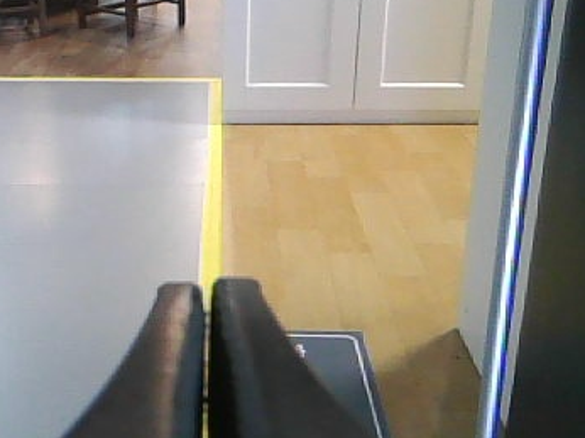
Please report the distance between the lens and the spot at (31, 142).
A. 2.56 m
B. 11.05 m
C. 22.96 m
D. 5.32 m
-> A.
Looking at this photo, what's the depth of the spot at (415, 188)?
A. 1.21 m
B. 2.47 m
-> B.
What's the distance to the spot at (10, 98) from the camera position?
A. 5.52 m
B. 3.10 m
-> B.
Along the optical axis, what's the offset from the spot at (161, 339) to the spot at (398, 418)?
A. 1.49 m
B. 0.98 m
C. 2.28 m
D. 3.48 m
-> A.
hey which is further back, the spot at (472, 279) or the spot at (186, 164)
A. the spot at (472, 279)
B. the spot at (186, 164)
-> B.
